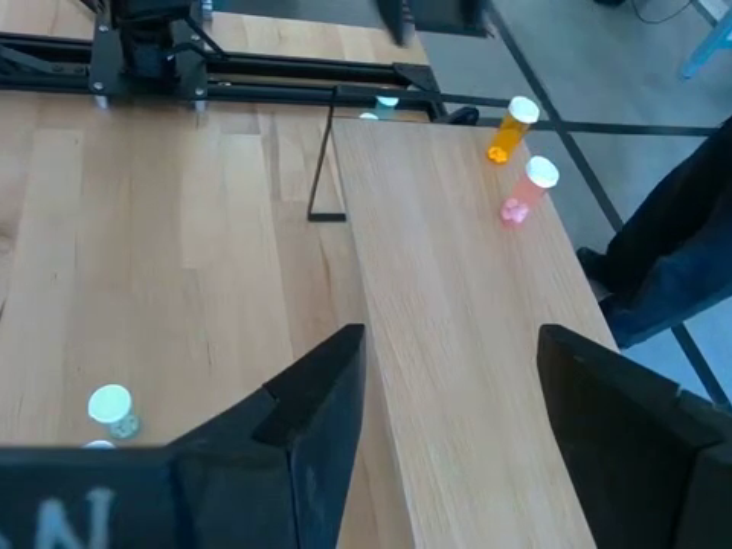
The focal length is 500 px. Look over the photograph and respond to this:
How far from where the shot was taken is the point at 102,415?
0.36 m

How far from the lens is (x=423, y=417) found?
0.31 metres

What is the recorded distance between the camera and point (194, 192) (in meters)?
0.55

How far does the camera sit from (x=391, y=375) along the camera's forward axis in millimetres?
325

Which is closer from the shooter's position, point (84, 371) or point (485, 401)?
point (485, 401)

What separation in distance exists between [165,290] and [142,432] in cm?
13.5

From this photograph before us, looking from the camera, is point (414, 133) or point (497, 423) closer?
point (497, 423)

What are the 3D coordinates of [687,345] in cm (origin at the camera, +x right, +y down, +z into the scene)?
(117.2, 25.9, 169.1)

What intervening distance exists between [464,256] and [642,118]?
2633 mm

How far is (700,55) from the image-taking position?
2755 mm

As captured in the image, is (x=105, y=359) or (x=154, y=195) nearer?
(x=105, y=359)

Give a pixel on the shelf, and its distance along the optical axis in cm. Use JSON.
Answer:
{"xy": [433, 261], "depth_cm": 38.3}

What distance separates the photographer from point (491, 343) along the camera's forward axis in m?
0.35

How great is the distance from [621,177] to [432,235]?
2128 millimetres

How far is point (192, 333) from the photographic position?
467 millimetres

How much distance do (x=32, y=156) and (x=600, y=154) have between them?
7.420 ft

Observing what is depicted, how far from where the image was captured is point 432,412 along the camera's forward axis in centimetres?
31.5

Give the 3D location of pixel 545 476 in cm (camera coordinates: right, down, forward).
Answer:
(11.6, 13.0, 30.7)
